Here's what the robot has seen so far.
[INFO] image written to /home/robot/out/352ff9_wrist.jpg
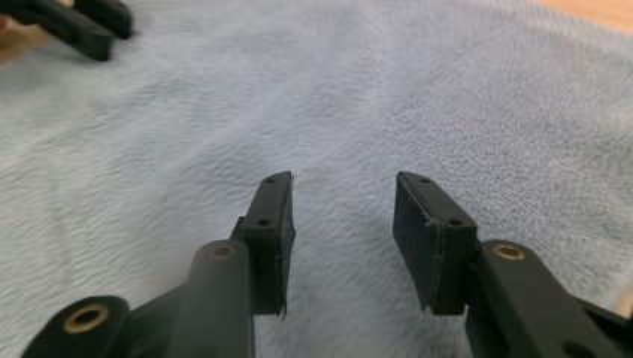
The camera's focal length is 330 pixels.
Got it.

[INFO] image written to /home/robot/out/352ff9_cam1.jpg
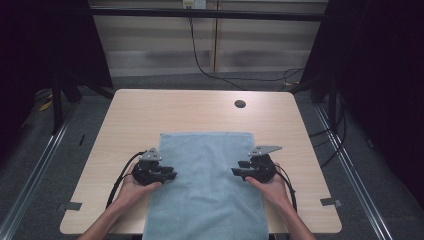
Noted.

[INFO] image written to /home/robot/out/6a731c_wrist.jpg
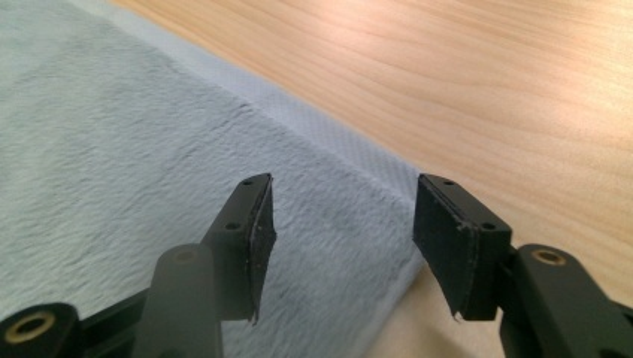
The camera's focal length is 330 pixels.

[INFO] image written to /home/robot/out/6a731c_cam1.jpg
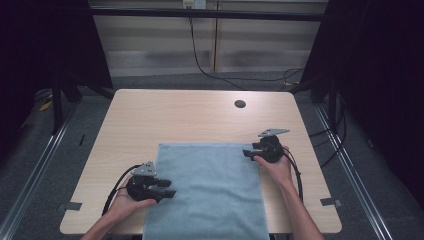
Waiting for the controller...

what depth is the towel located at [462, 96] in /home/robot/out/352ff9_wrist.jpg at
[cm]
17.8
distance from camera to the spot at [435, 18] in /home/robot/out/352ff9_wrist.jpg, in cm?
21.4
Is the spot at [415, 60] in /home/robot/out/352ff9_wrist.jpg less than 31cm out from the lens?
Yes
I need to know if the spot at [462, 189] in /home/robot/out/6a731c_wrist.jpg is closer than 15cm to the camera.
Yes
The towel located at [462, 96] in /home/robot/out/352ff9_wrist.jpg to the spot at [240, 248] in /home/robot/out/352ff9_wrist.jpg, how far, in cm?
15.6
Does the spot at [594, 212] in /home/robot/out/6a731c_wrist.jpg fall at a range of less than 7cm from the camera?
No
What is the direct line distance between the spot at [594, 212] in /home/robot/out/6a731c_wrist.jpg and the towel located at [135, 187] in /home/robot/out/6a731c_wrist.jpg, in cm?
18.1
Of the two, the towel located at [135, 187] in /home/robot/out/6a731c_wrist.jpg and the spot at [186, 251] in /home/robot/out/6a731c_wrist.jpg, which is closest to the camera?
spot at [186, 251] in /home/robot/out/6a731c_wrist.jpg
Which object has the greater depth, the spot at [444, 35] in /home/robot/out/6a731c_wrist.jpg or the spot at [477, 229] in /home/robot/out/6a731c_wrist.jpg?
spot at [444, 35] in /home/robot/out/6a731c_wrist.jpg
